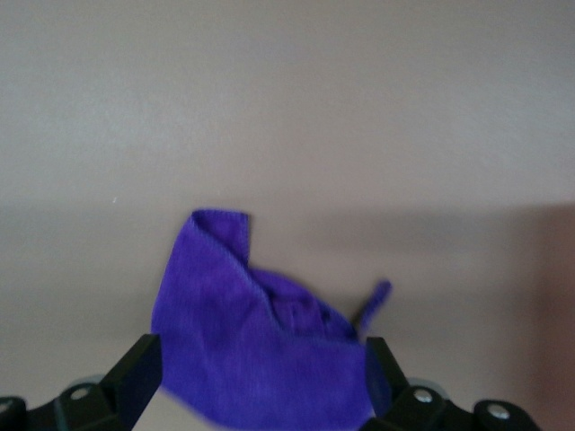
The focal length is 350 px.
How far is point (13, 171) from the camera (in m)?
0.254
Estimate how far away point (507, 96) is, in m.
0.250
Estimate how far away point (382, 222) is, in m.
0.261
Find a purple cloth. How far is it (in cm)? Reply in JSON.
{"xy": [258, 355], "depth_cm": 24.9}
